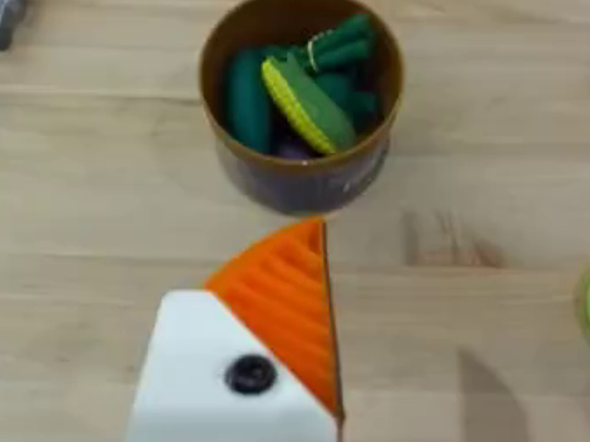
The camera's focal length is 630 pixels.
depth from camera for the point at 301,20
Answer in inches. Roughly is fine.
19in
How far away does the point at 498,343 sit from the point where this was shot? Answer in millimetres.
517mm
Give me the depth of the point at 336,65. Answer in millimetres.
458mm
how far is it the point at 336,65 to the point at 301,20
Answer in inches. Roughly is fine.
2in
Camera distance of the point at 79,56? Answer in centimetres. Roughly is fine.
54cm
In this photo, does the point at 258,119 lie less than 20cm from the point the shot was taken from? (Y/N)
N
